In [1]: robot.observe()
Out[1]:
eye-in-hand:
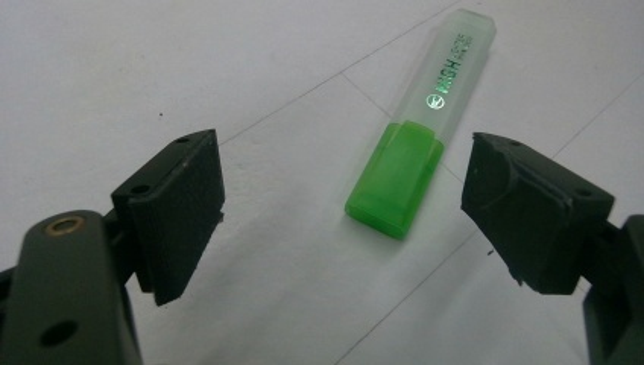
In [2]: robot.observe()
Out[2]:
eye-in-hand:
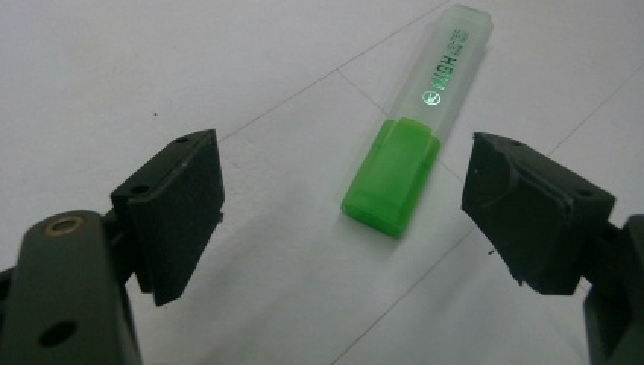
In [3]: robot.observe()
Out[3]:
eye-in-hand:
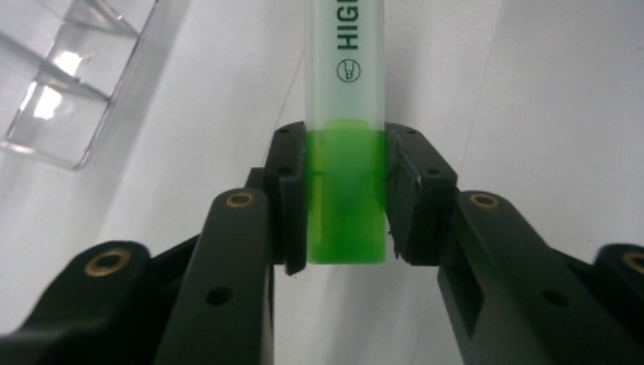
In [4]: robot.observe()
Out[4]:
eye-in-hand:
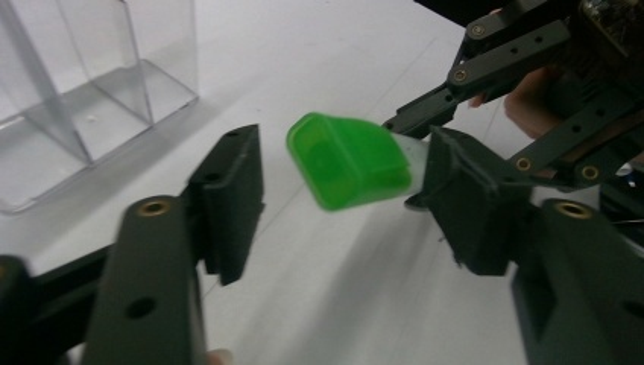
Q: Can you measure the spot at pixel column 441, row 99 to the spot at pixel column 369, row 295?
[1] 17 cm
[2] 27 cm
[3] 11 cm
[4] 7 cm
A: 3
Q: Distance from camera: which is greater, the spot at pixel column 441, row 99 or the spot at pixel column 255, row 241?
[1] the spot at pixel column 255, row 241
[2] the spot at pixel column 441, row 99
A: 1
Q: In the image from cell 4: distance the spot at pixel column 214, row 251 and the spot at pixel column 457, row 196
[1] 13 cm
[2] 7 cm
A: 2
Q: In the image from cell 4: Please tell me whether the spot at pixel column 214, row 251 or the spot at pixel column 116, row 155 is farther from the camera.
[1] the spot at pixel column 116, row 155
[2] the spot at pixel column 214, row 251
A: 1
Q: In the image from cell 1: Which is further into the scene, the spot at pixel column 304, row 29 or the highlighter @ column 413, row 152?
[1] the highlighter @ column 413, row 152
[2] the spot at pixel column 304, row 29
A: 2
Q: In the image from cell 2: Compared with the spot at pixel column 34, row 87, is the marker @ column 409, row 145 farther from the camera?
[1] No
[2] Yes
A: 1
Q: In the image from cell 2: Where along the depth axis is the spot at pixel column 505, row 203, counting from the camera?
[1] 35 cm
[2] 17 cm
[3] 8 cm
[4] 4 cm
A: 3
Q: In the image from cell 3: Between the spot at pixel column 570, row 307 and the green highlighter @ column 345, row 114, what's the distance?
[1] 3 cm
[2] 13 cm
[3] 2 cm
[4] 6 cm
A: 4
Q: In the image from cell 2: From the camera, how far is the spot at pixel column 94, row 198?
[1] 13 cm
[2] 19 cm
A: 1
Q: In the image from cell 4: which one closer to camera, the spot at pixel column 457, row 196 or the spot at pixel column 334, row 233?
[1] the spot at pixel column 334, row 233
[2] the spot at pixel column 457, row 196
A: 2
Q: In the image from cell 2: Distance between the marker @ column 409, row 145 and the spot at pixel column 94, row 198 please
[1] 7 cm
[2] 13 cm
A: 2
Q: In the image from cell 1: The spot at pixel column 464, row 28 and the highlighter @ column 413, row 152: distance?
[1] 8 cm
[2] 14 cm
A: 1
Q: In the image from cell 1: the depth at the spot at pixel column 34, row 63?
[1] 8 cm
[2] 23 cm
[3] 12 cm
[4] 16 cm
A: 4
